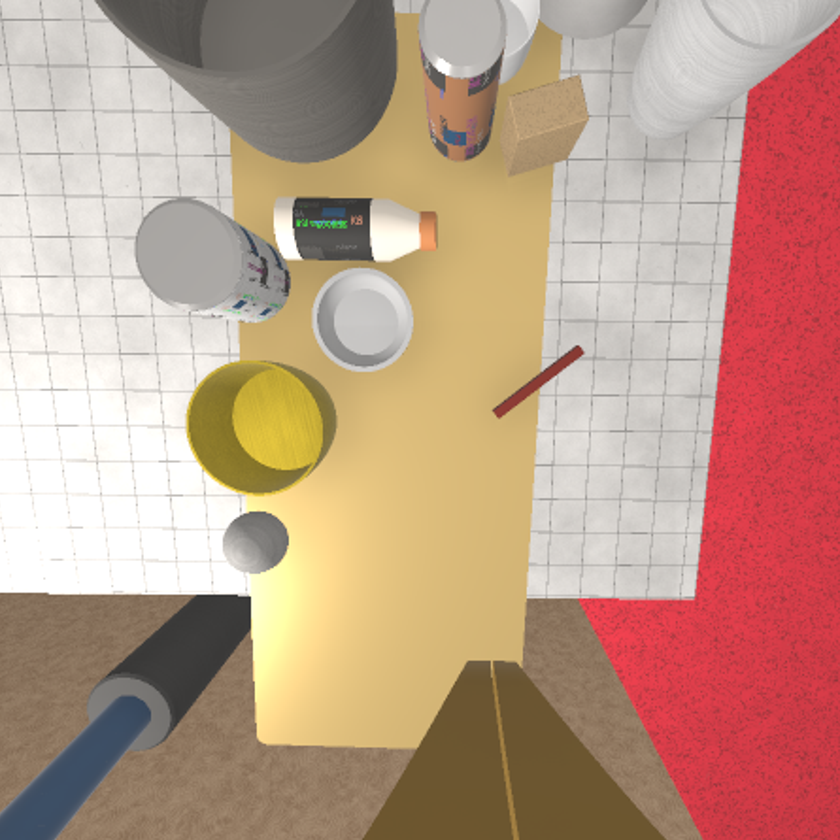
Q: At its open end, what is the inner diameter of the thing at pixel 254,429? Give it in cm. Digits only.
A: 10.6
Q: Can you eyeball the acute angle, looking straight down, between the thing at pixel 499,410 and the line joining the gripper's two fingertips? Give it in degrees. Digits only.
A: 38
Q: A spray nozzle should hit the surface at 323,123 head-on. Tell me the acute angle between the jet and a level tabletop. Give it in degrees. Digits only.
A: 3
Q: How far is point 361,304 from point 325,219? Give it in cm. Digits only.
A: 7.6
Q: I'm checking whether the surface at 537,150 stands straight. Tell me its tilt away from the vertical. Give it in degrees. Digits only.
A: 0
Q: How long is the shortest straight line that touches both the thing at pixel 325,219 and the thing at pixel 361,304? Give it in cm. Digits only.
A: 0.6
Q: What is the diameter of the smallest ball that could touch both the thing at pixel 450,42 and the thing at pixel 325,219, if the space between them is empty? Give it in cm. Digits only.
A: 4.9
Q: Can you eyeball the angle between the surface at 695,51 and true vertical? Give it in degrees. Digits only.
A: 3
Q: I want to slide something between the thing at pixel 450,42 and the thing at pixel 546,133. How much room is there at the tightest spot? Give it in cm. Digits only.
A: 0.8
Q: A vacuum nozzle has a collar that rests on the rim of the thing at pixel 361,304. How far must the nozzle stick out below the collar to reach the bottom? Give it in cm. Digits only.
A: 1.7
